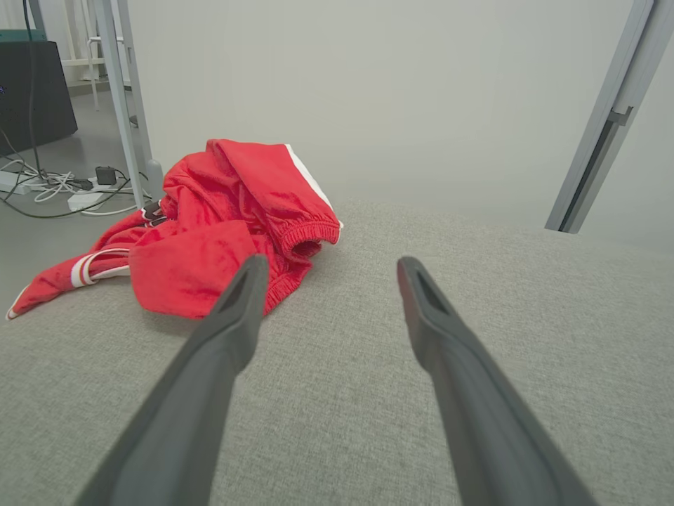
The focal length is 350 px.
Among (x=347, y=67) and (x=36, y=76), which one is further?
(x=36, y=76)

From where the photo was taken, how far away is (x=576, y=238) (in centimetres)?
43.0

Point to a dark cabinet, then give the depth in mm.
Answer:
[1,91], 1373 mm

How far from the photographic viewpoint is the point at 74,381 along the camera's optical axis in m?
0.22

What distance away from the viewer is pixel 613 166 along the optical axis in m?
0.64

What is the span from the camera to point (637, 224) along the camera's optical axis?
67.4cm

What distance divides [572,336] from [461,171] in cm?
52.2

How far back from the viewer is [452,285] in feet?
1.01

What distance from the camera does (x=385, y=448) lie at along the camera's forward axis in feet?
0.63

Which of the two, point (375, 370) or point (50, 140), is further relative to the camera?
point (50, 140)

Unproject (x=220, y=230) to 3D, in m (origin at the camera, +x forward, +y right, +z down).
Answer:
(0.266, -0.091, -0.017)

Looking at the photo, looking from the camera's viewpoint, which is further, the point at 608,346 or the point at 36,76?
the point at 36,76

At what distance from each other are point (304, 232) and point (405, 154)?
0.54m

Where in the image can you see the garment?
(225, 217)

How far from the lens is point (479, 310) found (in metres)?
0.28

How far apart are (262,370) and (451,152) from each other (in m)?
0.63

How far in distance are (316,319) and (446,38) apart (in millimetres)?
606

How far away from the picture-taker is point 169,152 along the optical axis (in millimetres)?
920

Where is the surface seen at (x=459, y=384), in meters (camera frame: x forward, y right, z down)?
(0.066, 0.024, 0.026)
